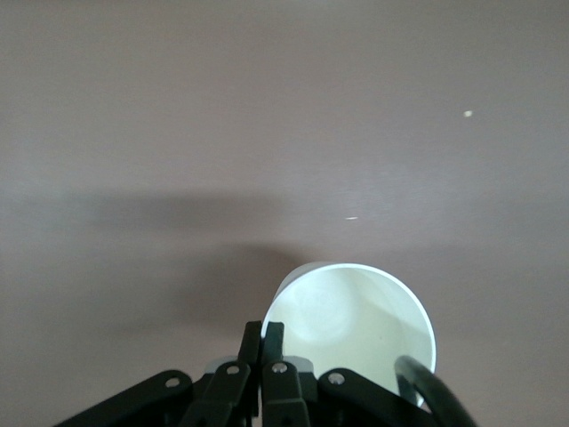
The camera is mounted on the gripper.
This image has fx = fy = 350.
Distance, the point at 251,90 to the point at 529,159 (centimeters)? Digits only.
23.3
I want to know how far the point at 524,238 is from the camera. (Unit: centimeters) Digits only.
27.8
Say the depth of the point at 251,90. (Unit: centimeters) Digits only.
27.8
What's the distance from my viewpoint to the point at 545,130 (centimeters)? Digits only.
27.7
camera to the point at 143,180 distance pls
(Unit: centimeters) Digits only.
27.9
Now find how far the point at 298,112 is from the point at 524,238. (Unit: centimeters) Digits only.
21.0
